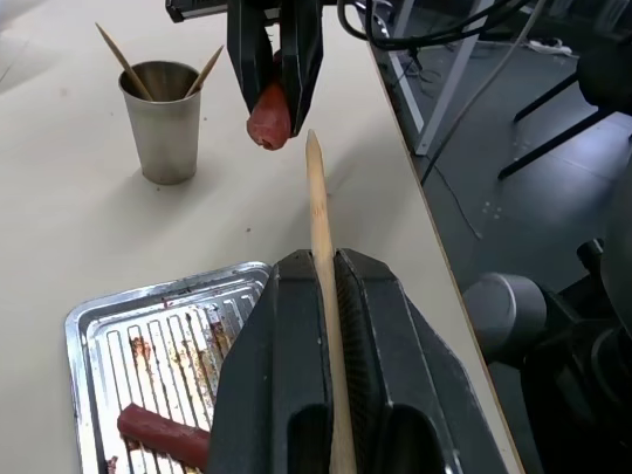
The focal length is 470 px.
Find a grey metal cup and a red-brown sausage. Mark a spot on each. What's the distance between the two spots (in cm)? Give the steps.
Grey metal cup: pixel (165, 124), depth ≈ 34.4 cm
Red-brown sausage: pixel (183, 442), depth ≈ 23.0 cm
Difference in the image plane ≈ 19.1 cm
Depth difference = 34.4 - 23.0 = 11.4 cm
Straight-line distance = √(difference in the image plane² + depth difference²) = √(19.1² + 11.4²) = 22.2 cm
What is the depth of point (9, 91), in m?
0.461
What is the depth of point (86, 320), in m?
0.284
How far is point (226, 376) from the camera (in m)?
0.065
